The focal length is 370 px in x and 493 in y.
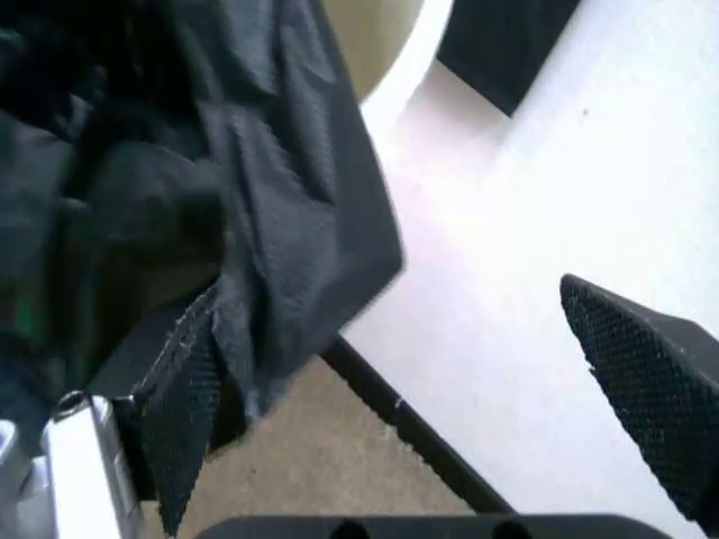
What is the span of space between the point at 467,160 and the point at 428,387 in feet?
0.88

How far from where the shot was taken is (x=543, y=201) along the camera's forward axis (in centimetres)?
41.2

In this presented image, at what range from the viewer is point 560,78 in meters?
0.37

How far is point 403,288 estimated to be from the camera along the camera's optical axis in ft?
1.74

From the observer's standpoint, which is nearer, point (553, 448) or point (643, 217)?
point (643, 217)

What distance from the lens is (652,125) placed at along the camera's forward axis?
348 millimetres

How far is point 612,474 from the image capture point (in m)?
0.47

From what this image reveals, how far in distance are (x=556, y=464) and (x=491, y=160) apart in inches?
13.17

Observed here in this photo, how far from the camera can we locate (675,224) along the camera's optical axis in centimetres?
36.3

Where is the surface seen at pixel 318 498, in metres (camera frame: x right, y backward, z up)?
(-0.049, -0.503, -0.234)

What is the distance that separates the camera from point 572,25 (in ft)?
1.15

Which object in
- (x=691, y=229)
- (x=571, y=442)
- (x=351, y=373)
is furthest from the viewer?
(x=351, y=373)

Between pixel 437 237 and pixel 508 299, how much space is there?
4.22 inches

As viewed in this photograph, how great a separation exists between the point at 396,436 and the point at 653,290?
39.1cm

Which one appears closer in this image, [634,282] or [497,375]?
[634,282]

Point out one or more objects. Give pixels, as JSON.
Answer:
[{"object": "garbage bag", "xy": [270, 215]}]

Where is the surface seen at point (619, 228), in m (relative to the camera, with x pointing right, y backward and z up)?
(0.285, -0.386, 0.035)

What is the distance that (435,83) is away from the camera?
0.42 metres
